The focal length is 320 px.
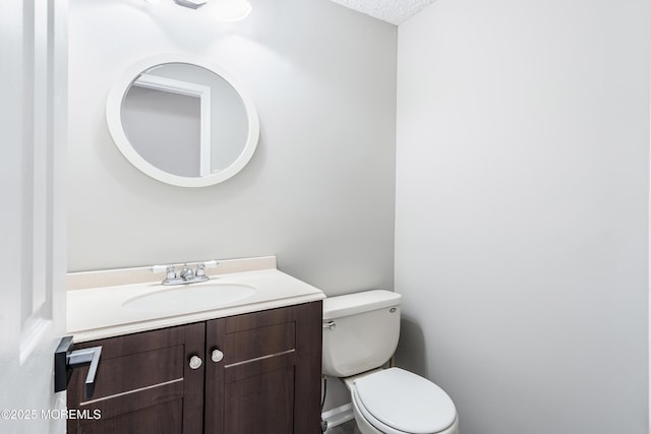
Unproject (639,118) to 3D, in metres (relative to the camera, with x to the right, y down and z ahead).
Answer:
(1.00, -0.31, 1.01)

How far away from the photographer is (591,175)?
1.12 m

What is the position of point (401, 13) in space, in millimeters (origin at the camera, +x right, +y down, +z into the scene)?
(431, -1157, 1807)

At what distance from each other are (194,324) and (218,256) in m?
0.52

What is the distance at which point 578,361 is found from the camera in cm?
116

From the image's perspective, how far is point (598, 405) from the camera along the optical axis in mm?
1110

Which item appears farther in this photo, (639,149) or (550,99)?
(550,99)

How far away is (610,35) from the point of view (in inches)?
42.1

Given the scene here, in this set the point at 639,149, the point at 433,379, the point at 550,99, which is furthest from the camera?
the point at 433,379

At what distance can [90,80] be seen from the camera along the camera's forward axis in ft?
3.97

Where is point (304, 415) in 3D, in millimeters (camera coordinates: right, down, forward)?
(-76, 726, 1162)

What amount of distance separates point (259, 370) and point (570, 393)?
3.77 feet

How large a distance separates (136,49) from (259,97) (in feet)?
1.71

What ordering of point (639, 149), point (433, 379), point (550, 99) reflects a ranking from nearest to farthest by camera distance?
point (639, 149), point (550, 99), point (433, 379)

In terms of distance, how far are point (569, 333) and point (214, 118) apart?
1686 mm

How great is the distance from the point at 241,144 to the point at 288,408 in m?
1.11

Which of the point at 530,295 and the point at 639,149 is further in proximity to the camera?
the point at 530,295

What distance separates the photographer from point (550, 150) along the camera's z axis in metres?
1.23

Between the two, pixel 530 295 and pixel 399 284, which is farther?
pixel 399 284

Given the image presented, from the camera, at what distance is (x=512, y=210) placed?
1.36 meters

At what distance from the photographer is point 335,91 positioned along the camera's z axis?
1735 millimetres

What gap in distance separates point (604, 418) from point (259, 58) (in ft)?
6.52

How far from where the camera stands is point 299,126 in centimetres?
164
